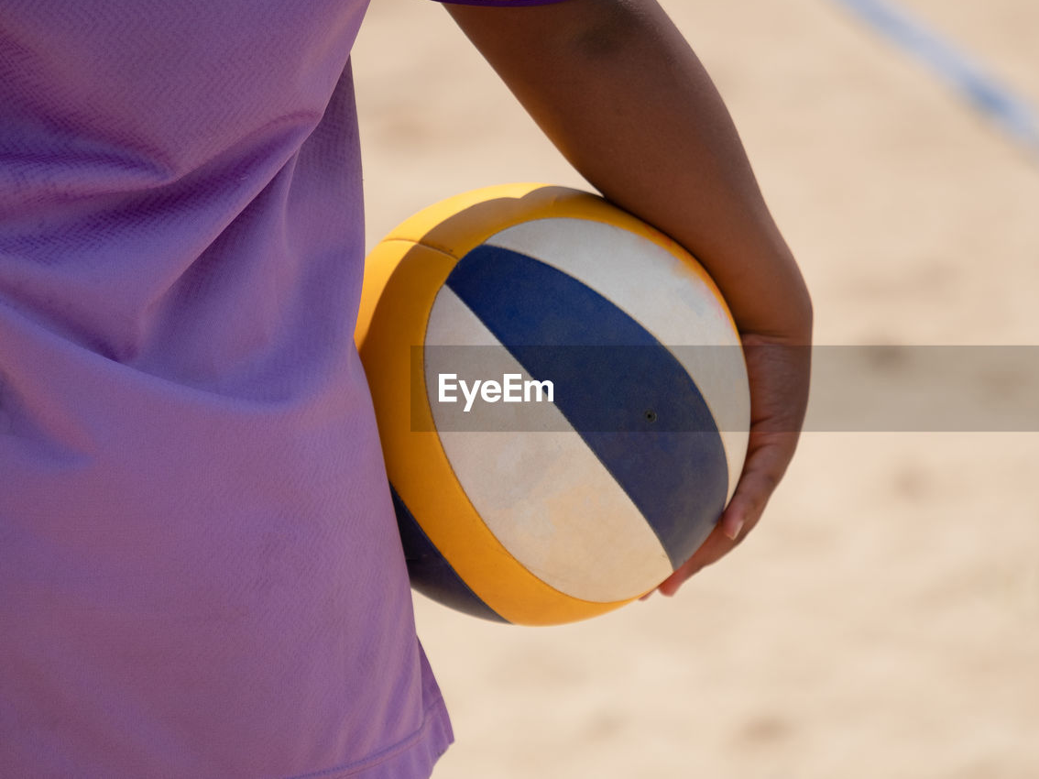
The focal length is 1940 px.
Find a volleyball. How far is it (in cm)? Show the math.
Location: (549, 400)
Opposite edges: (503, 185), (595, 615)
Apparent size = √((595 - 503)² + (615 - 185)²) = 440 px
Actual size ≈ 21.0 cm
Distance from the camera = focal length × actual size / apparent size = 1940 × 21.0 / 440 = 92.6 cm
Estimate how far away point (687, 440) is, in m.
0.94
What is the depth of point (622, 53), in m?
0.87
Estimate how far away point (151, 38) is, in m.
0.74
